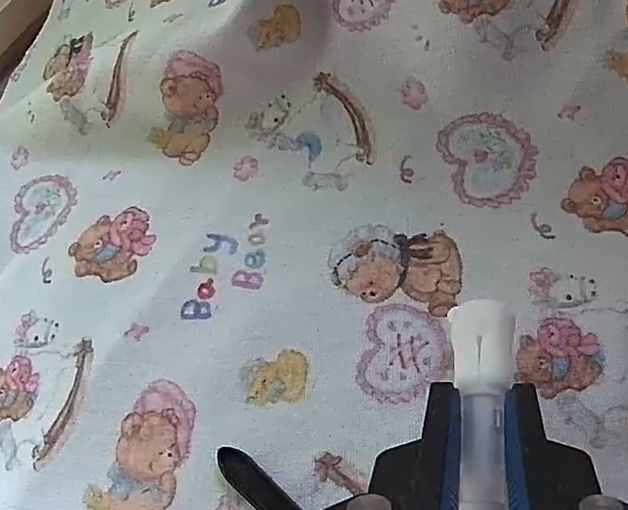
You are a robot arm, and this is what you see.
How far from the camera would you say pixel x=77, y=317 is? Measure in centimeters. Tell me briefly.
From where the picture was taken, pixel x=77, y=317 is about 17.2cm away.
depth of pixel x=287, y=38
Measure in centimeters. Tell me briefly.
The depth of pixel x=287, y=38 is 18.8cm.
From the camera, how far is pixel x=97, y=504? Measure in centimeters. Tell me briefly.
The z-distance from the camera to pixel x=97, y=504 is 13.7cm.
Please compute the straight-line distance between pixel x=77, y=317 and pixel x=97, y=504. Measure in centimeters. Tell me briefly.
Taking depth into account, pixel x=77, y=317 and pixel x=97, y=504 are 6.0cm apart.
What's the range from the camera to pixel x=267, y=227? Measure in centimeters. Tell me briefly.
The distance from the camera to pixel x=267, y=227 is 17.8cm.
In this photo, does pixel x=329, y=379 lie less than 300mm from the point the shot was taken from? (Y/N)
Y.
